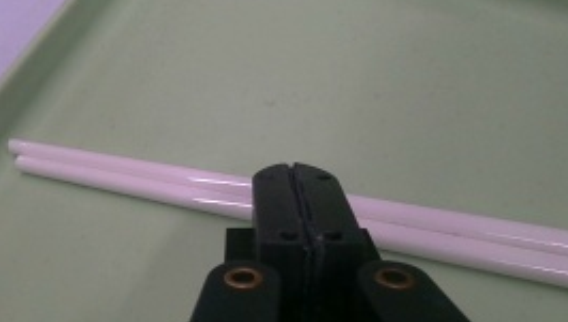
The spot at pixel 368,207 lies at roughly 4.1 inches from the camera.
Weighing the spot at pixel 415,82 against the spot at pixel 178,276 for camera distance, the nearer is the spot at pixel 178,276.
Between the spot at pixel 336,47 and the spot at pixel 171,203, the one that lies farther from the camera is the spot at pixel 336,47.
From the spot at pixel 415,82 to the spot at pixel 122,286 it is 3.8 inches.
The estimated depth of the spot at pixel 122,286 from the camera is 4.1 inches.
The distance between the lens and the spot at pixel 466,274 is 4.0 inches.
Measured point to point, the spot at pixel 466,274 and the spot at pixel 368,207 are 1.0 inches apart.
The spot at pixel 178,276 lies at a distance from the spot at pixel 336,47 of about 3.2 inches.
